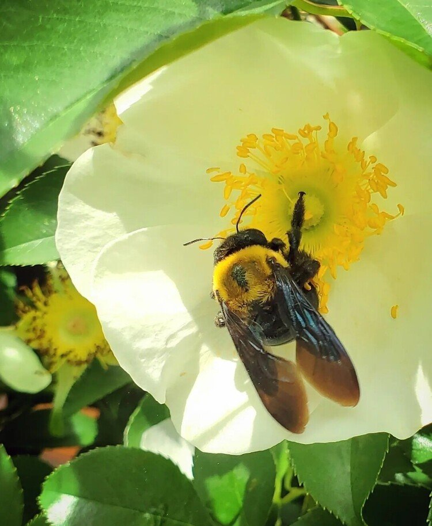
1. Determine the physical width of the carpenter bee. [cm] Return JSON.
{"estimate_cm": 1.1}
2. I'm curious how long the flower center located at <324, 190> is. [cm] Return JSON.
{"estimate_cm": 2.5}
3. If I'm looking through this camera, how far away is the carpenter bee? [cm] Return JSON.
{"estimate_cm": 12.1}
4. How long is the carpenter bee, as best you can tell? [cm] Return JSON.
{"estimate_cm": 2.8}
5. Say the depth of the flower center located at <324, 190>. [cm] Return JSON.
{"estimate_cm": 13.2}
